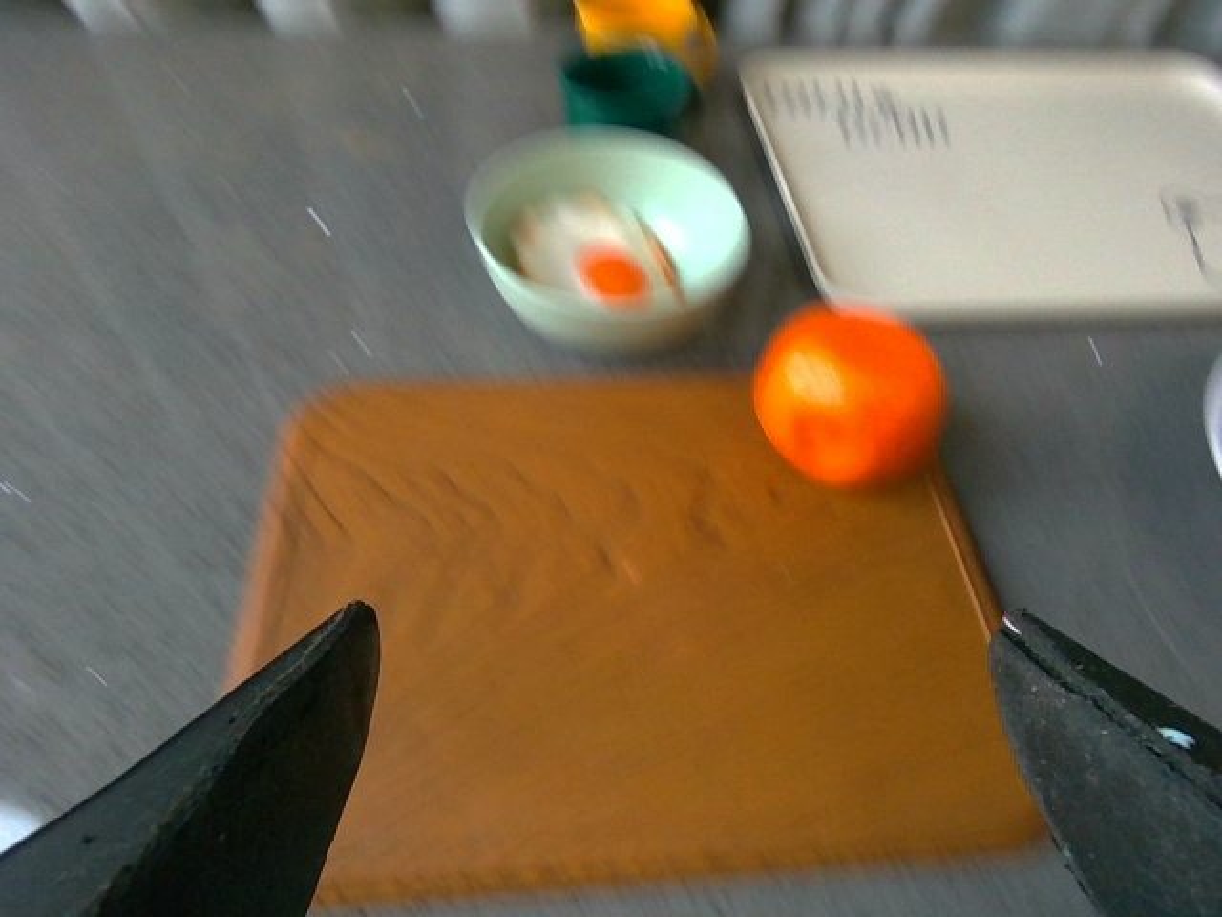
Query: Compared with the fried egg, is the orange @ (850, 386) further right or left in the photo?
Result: right
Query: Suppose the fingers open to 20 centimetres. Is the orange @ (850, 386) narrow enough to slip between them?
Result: yes
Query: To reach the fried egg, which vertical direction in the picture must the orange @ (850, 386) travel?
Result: up
